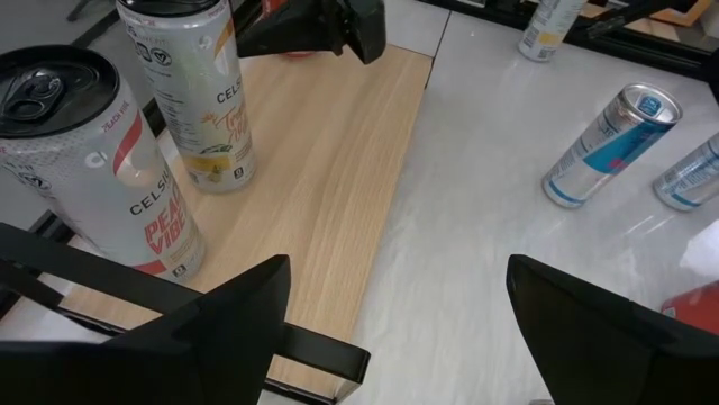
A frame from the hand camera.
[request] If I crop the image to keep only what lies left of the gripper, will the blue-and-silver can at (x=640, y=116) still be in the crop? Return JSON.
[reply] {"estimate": "no"}
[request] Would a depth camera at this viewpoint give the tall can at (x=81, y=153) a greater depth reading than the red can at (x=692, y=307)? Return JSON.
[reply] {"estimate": "no"}
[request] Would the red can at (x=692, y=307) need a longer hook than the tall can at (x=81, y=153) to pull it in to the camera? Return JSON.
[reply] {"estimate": "yes"}
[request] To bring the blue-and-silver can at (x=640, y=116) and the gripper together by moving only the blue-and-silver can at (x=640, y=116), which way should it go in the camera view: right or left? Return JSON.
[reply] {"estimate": "left"}
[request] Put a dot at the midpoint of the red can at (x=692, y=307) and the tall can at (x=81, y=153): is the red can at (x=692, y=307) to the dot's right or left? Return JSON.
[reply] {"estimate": "right"}
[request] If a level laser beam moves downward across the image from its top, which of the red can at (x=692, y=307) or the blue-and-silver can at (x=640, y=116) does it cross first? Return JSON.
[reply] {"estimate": "the blue-and-silver can"}
